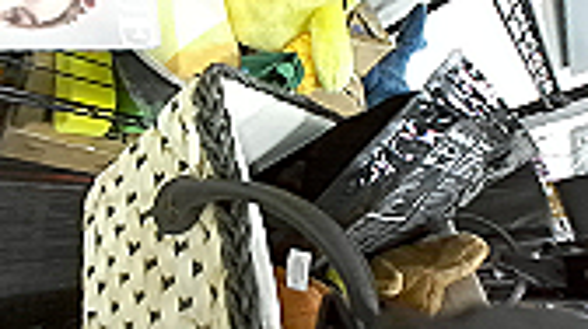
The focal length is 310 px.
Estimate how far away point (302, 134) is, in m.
0.257
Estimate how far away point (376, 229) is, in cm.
28.5
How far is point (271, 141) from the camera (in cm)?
25.0
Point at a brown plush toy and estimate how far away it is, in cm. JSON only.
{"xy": [421, 267], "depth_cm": 30.5}
